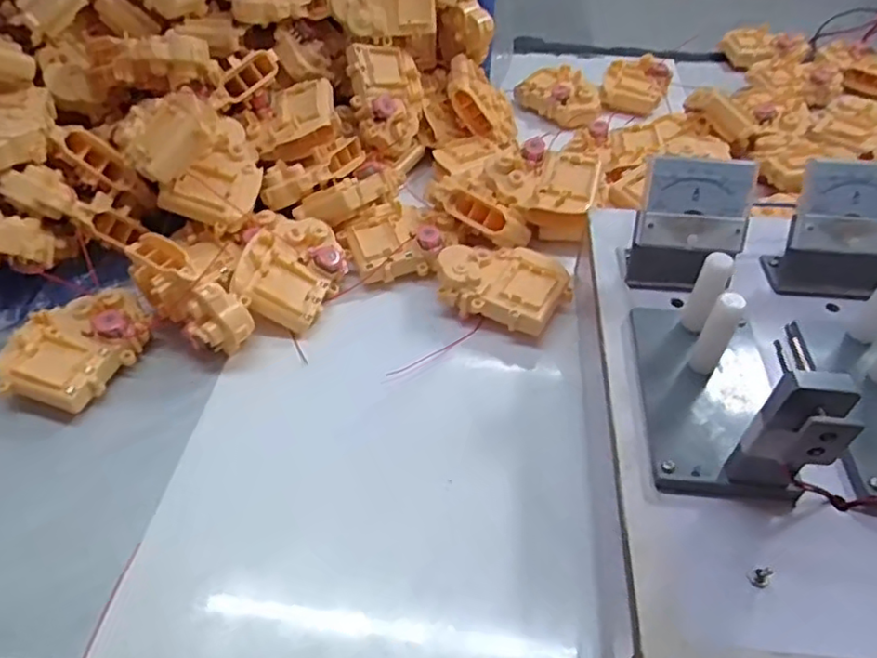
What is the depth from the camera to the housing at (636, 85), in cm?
71.9
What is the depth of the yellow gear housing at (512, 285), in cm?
47.5
